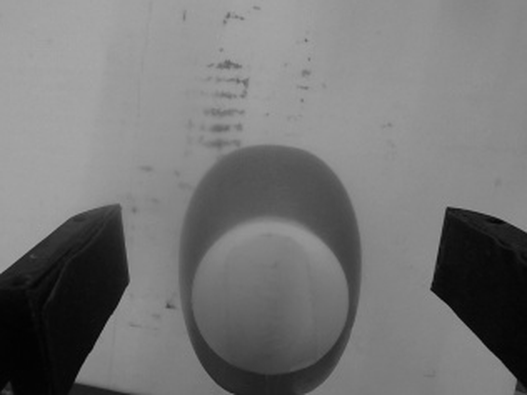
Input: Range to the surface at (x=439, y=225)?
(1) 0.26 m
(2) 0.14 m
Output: (1) 0.26 m
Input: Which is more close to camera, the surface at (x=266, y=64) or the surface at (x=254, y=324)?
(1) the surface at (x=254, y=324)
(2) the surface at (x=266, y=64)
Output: (1) the surface at (x=254, y=324)
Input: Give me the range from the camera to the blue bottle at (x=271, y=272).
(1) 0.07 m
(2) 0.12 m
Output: (1) 0.07 m
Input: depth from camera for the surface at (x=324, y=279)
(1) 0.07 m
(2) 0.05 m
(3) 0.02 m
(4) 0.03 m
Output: (1) 0.07 m
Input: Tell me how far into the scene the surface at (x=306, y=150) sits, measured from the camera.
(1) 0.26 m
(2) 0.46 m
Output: (1) 0.26 m
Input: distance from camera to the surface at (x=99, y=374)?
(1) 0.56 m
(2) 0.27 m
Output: (2) 0.27 m
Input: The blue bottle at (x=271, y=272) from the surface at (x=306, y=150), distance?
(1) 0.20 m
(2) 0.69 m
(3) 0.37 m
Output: (1) 0.20 m
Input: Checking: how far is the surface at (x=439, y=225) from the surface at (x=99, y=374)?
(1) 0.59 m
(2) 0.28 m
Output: (2) 0.28 m
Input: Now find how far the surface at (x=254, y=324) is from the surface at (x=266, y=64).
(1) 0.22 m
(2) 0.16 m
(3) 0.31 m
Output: (1) 0.22 m
